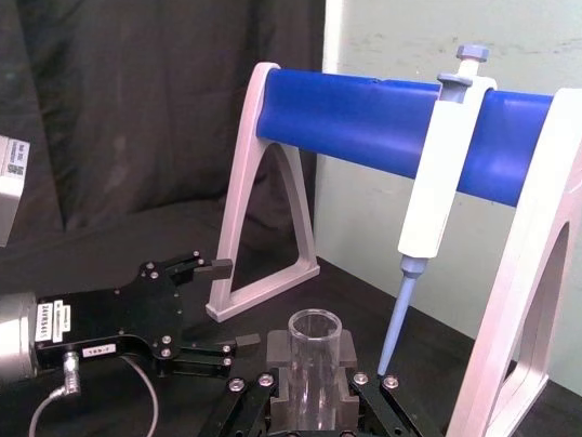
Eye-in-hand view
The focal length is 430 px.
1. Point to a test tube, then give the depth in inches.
<314, 362>, 5.6 in
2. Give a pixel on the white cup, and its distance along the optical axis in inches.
White cup not visible
